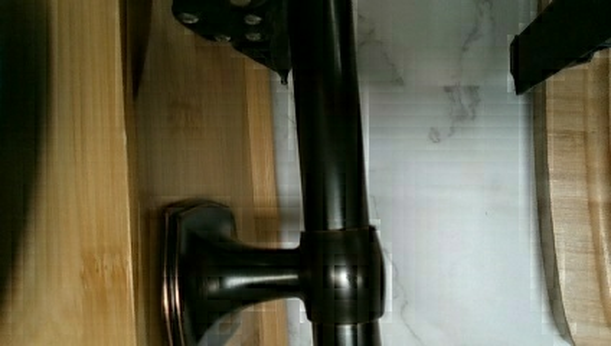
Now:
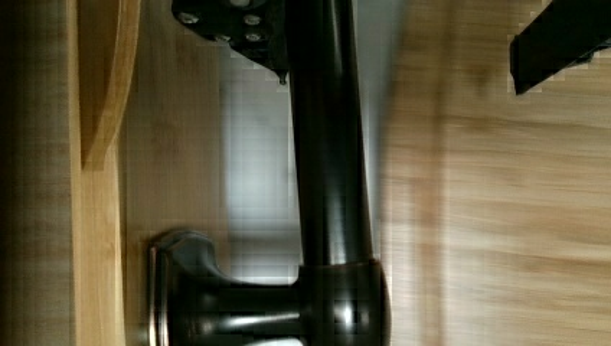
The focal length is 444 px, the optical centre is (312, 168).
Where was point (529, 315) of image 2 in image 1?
out of view
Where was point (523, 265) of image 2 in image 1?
out of view
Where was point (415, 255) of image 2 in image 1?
[580, 213]
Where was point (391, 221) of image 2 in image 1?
[552, 178]
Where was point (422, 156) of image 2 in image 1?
[586, 109]
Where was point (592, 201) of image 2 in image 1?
out of view
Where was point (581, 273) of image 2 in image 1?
out of view
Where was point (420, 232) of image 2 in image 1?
[584, 189]
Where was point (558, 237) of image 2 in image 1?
out of view
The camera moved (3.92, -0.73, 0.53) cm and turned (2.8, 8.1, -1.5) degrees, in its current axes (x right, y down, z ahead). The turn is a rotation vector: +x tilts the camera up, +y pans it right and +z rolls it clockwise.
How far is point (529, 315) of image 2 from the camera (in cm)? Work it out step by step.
In image 1: out of view, so can't triangulate
Depth by eye ≈ 19.2 cm
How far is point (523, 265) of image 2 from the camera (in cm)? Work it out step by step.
In image 1: out of view, so can't triangulate
Depth by eye ≈ 19.3 cm
